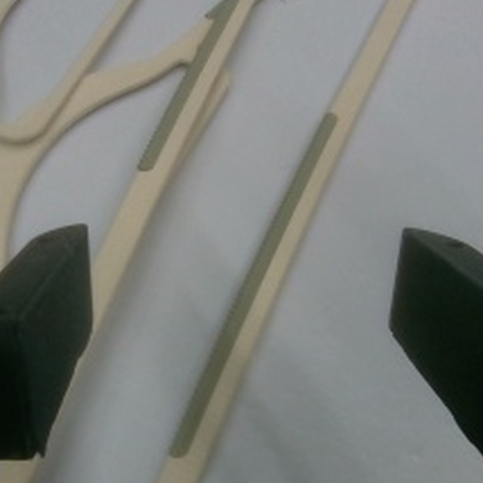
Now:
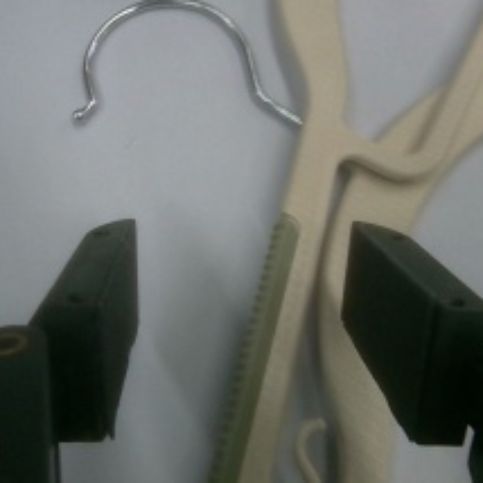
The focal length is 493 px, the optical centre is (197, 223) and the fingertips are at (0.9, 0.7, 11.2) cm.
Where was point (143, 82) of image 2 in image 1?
out of view
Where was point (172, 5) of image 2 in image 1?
out of view
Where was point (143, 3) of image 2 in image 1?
out of view
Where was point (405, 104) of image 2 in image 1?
[36, 102]
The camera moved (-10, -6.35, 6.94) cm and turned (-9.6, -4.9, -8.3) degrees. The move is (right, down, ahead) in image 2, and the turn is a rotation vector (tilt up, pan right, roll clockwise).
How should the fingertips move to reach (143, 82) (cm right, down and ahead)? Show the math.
Same point in image 1: out of view, so can't triangulate
Depth by eye ≈ 14.1 cm
Right of the camera = (x - centre x) * depth / focal length = (143 - 197) * 14.1 / 493 = -1.5 cm
Down from the camera = (y - centre y) * depth / focal length = (82 - 223) * 14.1 / 493 = -4.0 cm
From the fingertips = (right, down, depth) - fingertips = (-1.5, -4.0, 14.1) - (0.9, 0.7, 11.2) = (-2.4, -4.7, 2.9) cm
Between the fingers? no
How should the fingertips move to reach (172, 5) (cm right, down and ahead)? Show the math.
Same point in image 1: out of view, so can't triangulate
Depth by eye ≈ 14.8 cm
Right of the camera = (x - centre x) * depth / focal length = (172 - 197) * 14.8 / 493 = -0.8 cm
Down from the camera = (y - centre y) * depth / focal length = (5 - 223) * 14.8 / 493 = -6.5 cm
From the fingertips = (right, down, depth) - fingertips = (-0.8, -6.5, 14.8) - (0.9, 0.7, 11.2) = (-1.7, -7.2, 3.6) cm
Between the fingers? no
